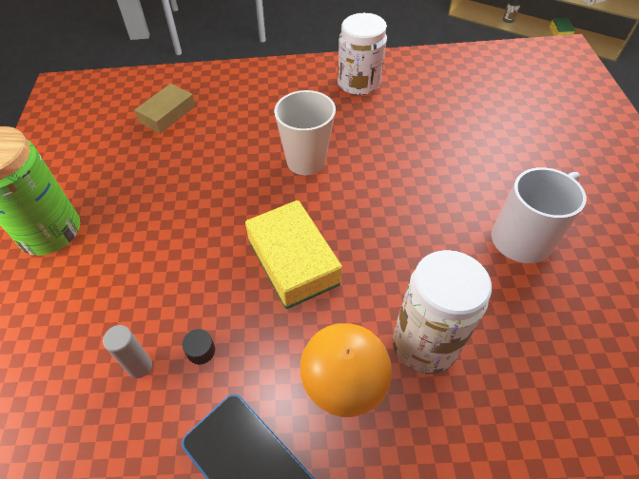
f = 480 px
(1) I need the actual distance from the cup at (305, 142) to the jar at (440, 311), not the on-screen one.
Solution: 11.3 inches.
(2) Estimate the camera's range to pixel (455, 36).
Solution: 84.5 inches.
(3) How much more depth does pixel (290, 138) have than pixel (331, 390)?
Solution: 6.9 inches.
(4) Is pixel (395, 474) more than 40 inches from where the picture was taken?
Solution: No.
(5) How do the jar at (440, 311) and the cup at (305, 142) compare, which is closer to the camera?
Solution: The jar.
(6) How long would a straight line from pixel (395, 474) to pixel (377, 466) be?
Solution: 0.7 inches.
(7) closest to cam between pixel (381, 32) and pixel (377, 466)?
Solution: Pixel (377, 466).
